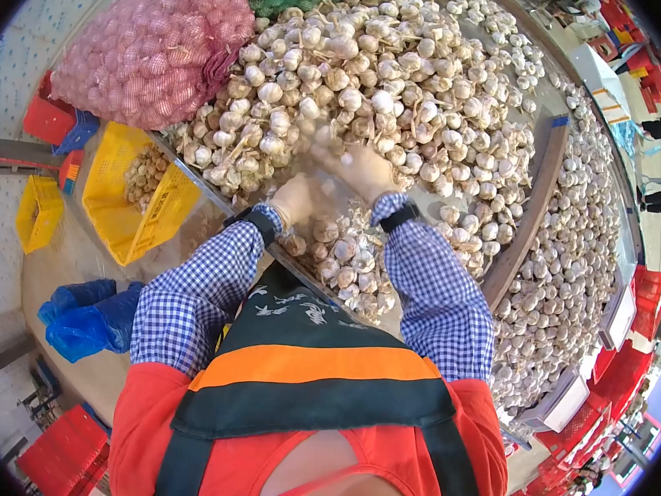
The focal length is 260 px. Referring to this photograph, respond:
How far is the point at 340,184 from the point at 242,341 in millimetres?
394

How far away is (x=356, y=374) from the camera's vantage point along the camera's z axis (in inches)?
8.58

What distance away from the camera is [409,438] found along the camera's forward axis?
16.4 centimetres

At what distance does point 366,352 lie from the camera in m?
0.246

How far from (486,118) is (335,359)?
0.595 m

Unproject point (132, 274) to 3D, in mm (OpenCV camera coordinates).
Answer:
(-1979, 264, 1967)

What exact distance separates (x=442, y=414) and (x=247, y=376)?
18.4 centimetres

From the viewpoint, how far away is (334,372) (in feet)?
0.706

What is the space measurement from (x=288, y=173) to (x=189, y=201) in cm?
68.6

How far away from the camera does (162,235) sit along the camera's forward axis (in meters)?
0.966

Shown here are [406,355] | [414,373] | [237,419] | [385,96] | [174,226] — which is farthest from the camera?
[174,226]

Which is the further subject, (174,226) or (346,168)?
(174,226)

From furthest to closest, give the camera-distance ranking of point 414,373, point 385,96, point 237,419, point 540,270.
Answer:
point 540,270
point 385,96
point 414,373
point 237,419

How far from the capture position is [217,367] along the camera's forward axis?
209 mm

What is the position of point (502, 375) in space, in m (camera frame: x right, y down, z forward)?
(0.557, 0.408, 0.604)

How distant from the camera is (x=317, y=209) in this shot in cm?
52.1

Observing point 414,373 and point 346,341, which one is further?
point 346,341

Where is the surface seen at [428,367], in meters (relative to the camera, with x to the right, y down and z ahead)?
(0.108, 0.130, 0.243)

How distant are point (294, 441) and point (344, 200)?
1.567ft

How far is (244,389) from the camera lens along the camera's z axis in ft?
0.605

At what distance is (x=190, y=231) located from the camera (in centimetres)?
158.4

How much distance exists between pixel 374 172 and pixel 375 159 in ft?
0.107

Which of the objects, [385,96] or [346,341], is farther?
[385,96]
